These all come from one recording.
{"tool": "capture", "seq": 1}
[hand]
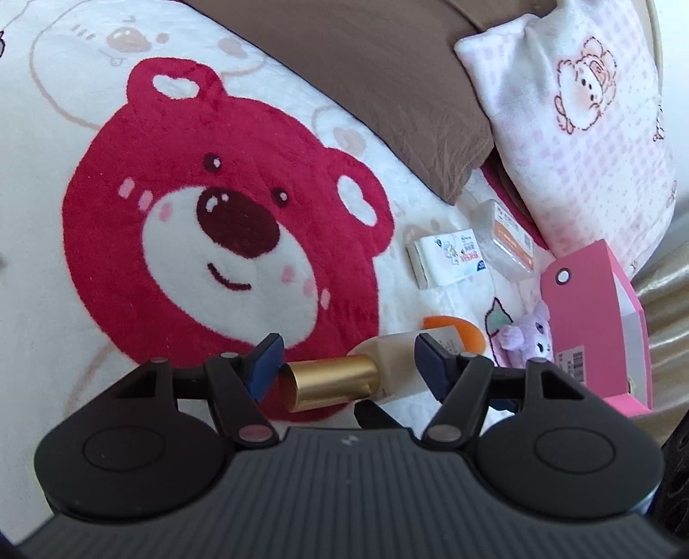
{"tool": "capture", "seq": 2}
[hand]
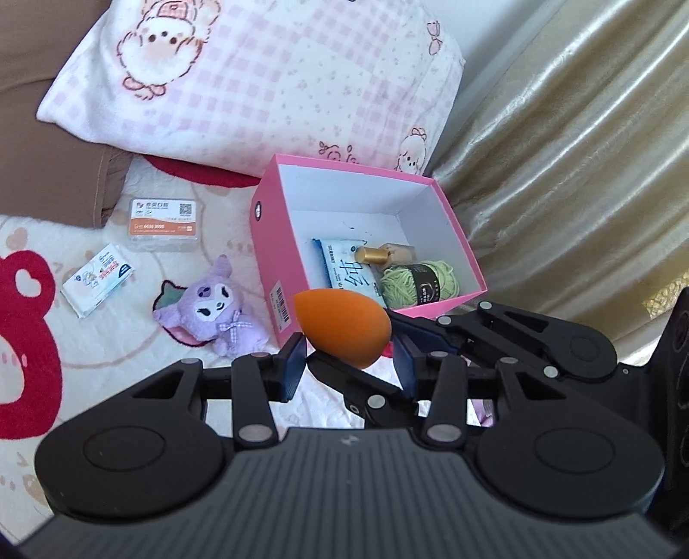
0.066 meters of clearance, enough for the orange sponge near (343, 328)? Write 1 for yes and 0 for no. 1
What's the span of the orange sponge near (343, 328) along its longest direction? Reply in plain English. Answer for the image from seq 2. It's about 0.053 meters long.
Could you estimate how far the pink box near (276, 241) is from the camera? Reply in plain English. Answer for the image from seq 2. Looks like 0.341 meters.
